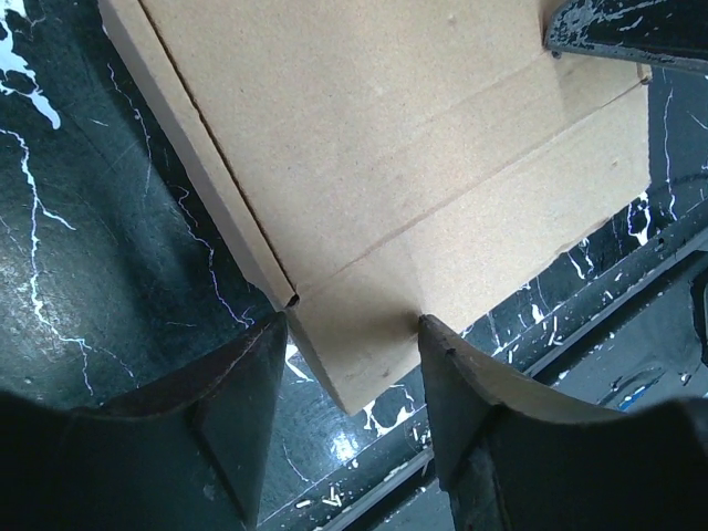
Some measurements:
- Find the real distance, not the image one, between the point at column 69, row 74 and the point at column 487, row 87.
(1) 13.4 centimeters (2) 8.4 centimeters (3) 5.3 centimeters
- (1)
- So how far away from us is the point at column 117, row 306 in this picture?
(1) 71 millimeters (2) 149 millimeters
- (2)
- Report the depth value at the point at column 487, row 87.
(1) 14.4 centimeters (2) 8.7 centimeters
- (1)
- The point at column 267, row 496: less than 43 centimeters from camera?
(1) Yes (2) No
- (1)
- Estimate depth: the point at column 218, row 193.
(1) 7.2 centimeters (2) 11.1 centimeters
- (2)
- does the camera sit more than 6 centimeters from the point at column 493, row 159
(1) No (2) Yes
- (2)
